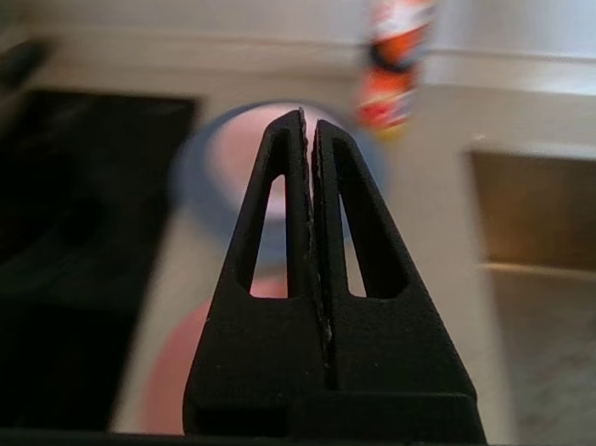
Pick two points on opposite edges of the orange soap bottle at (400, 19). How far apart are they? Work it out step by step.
Actual size ≈ 5.4 cm
Edges: (373, 13), (431, 26)
Apparent size = √((431 − 373)² + (26 − 13)²) = 59 px
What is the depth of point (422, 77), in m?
0.659
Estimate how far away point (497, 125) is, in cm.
61.9
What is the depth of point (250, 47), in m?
0.658
